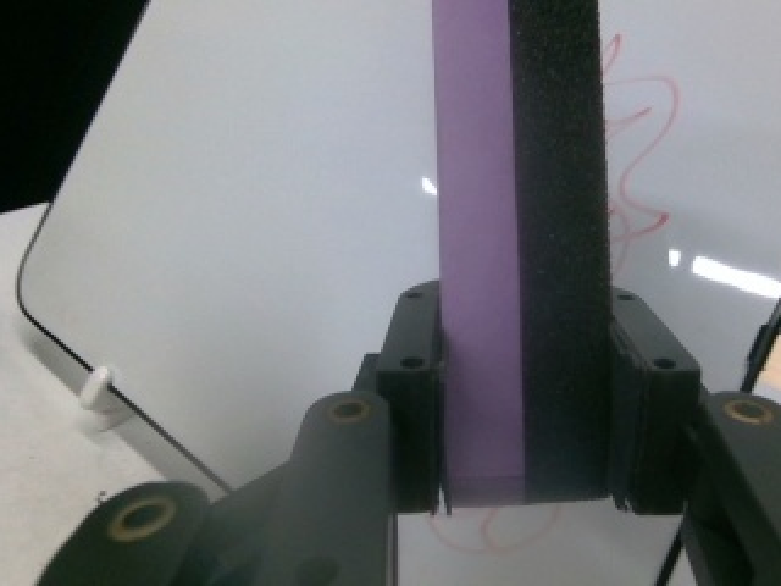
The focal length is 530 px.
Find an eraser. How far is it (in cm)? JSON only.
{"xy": [518, 220], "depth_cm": 8.8}
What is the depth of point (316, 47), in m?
0.265
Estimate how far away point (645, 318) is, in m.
0.092
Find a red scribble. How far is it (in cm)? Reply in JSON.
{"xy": [662, 218], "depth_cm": 17.8}
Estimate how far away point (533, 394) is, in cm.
8.7
